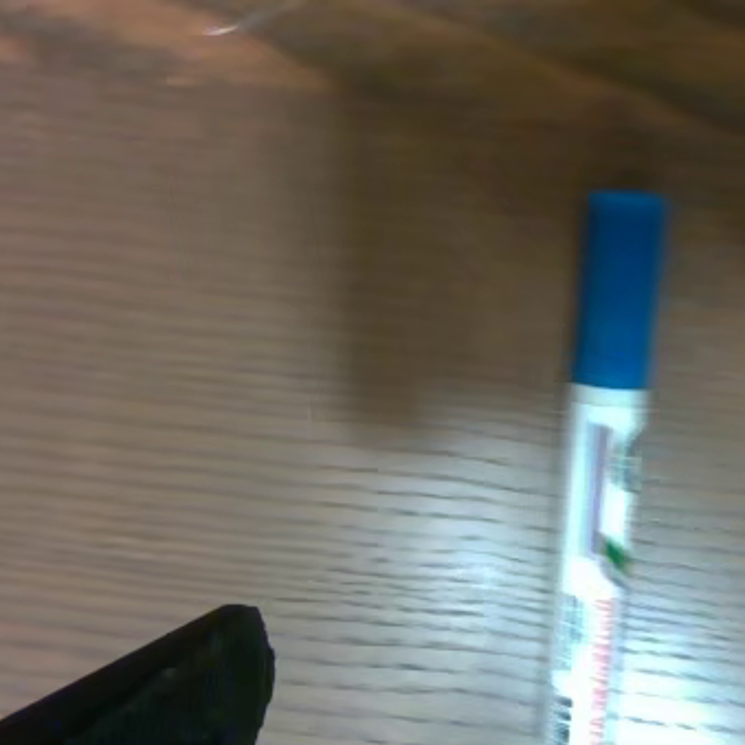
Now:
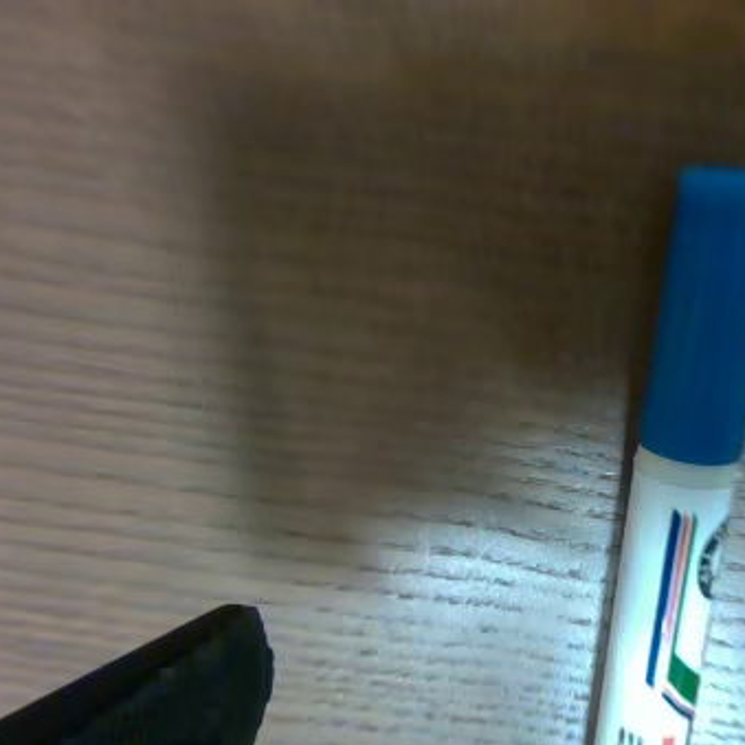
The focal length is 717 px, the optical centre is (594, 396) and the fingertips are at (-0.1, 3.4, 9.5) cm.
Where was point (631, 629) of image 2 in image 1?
[574, 518]
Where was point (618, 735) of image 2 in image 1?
[569, 600]
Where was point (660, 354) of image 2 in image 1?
[585, 316]
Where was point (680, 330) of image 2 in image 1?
[596, 298]
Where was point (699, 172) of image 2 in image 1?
[603, 194]
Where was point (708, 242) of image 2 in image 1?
[611, 239]
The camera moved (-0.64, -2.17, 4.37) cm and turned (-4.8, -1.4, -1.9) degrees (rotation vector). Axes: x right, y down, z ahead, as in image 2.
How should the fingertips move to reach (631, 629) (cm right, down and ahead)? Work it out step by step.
In image 1: (574, 518)
Lens distortion: small
Without the rotation = (574, 518) rotated by (4.8, 1.4, 1.9) degrees = (589, 456)
Parallax in y = 456 − 629 = -173 px
Pixels from centre = 456 − 396 = 60 px
Depth = (focal length × move down − pixels from centre × move ahead) / parallax = (717 × (-2.17) − 60 × 4.37) / (-173) = (-1555.89 − 262.2) / (-173) = -1818.09 / (-173) = 10.5 cm
Right of the camera = (x − centre x) × depth / focal length = (631 − 594) × 10.5 / 717 = 0.5 cm
Down from the camera = (y − centre y) × depth / focal length = (629 − 396) × 10.5 / 717 = 3.4 cm
Offset = (right, down, depth) − fingertips = (0.5, 3.4, 10.5) − (-0.1, 3.4, 9.5) = (0.6, 0.0, 1.0) cm
If I closed now, would that point be between the fingertips? maybe
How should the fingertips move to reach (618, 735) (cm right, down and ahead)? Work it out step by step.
In image 1: (569, 600)
Lens distortion: small
Without the rotation = (569, 600) rotated by (4.8, 1.4, 1.9) degrees = (581, 536)
Parallax in y = 536 − 735 = -199 px
Pixels from centre = 536 − 396 = 140 px
Depth = (focal length × move down − pixels from centre × move ahead) / parallax = (717 × (-2.17) − 140 × 4.37) / (-199) = (-1555.89 − 611.8) / (-199) = -2167.69 / (-199) = 10.9 cm
Right of the camera = (x − centre x) × depth / focal length = (618 − 594) × 10.9 / 717 = 0.4 cm
Down from the camera = (y − centre y) × depth / focal length = (735 − 396) × 10.9 / 717 = 5.2 cm
Offset = (right, down, depth) − fingertips = (0.4, 5.2, 10.9) − (-0.1, 3.4, 9.5) = (0.5, 1.8, 1.4) cm
If I closed now, would that point be between the fingertips? no
